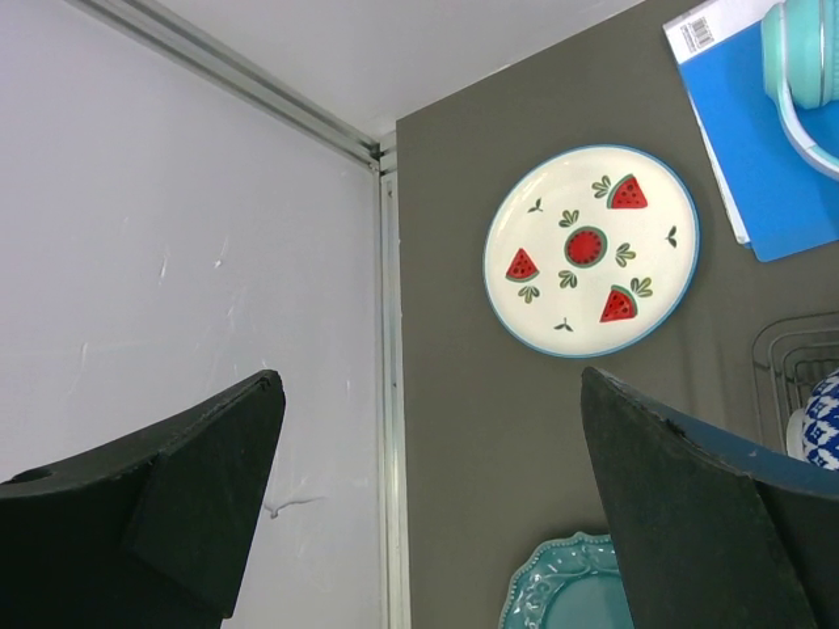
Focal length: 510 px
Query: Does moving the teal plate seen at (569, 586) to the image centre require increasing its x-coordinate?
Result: No
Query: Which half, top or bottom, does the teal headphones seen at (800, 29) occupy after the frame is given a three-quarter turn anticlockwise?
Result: Bottom
